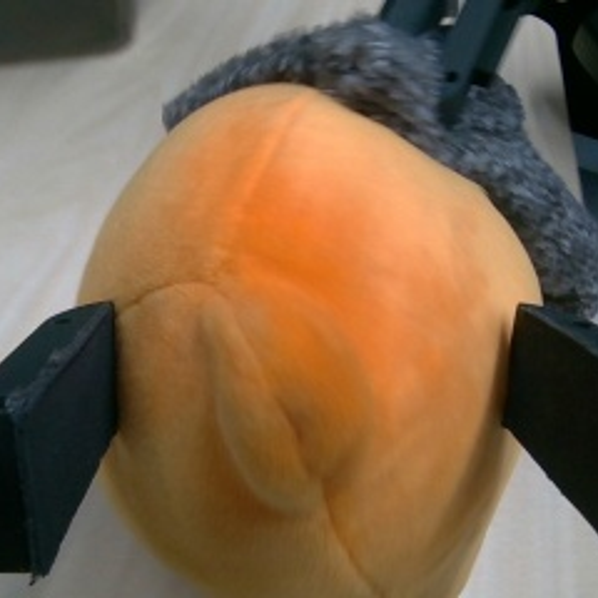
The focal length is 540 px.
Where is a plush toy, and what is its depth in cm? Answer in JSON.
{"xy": [310, 265], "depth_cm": 8.3}
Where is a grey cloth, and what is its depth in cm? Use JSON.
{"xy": [372, 66], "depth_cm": 12.6}
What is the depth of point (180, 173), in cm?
9.6
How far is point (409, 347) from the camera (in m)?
0.084
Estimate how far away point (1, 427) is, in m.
0.062
